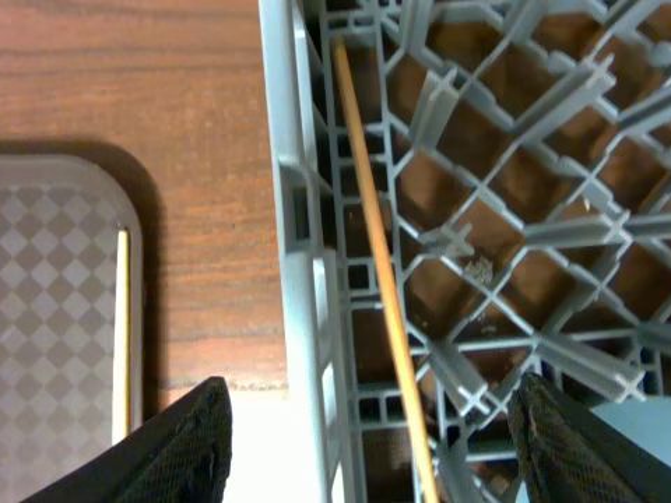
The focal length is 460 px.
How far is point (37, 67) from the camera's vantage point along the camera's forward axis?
0.866ft

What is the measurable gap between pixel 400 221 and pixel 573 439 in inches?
6.52

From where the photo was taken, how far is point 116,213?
0.254m

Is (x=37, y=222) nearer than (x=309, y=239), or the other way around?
(x=309, y=239)

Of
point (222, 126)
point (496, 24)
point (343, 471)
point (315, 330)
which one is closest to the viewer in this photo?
point (315, 330)

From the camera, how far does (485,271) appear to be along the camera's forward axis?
0.751 ft

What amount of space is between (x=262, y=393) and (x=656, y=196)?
9.07 inches

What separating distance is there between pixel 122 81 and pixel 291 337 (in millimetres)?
197

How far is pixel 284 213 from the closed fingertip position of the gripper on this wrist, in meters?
0.075

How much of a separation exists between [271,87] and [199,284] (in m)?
0.137

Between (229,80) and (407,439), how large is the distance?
217mm

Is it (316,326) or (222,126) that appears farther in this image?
(222,126)

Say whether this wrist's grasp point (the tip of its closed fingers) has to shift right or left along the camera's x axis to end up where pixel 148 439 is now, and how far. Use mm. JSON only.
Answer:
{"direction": "left", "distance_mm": 33}

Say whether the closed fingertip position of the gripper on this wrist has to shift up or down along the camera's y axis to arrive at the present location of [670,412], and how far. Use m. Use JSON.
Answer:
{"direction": "down", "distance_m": 0.030}

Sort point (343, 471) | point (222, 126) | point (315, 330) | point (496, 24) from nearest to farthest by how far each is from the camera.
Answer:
1. point (315, 330)
2. point (343, 471)
3. point (496, 24)
4. point (222, 126)

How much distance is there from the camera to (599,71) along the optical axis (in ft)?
0.473

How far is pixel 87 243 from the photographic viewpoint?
0.845 feet

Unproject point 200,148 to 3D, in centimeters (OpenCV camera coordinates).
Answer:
(-7.4, -5.7, 25.5)

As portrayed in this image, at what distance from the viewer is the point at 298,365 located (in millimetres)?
146

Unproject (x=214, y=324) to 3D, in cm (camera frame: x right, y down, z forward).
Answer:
(-6.6, 4.0, 25.2)

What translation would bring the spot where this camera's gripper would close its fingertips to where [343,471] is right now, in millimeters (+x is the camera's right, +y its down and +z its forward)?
(-3, 51, 82)

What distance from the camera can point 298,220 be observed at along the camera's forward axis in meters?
0.158

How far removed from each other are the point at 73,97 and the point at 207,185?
0.092 m

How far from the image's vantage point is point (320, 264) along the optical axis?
0.162 meters

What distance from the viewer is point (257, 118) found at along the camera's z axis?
253 millimetres

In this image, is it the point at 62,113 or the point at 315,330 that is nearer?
the point at 315,330

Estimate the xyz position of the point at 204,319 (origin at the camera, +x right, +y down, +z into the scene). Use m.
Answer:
(-0.071, 0.037, 0.253)
